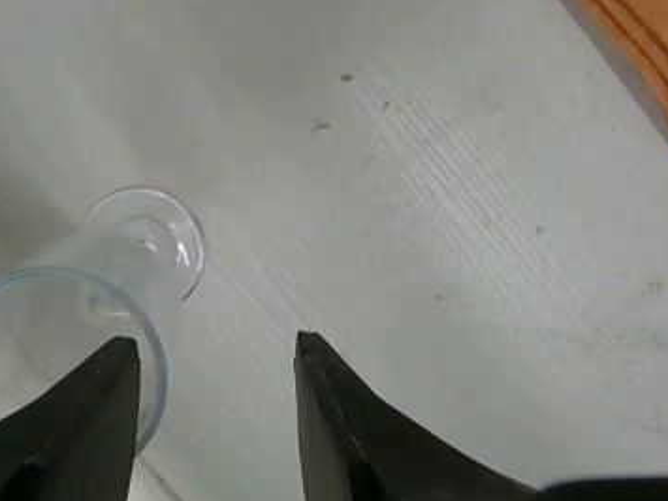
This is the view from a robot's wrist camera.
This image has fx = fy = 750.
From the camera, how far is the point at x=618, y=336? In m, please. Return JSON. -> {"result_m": 0.425}
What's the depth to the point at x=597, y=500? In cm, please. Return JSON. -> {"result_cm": 3.5}
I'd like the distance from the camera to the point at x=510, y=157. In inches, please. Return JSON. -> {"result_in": 15.8}
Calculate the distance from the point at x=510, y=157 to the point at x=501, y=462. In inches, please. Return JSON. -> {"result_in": 6.5}
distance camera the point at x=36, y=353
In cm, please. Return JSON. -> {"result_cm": 36.2}
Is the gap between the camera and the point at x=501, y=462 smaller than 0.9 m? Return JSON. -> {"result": true}
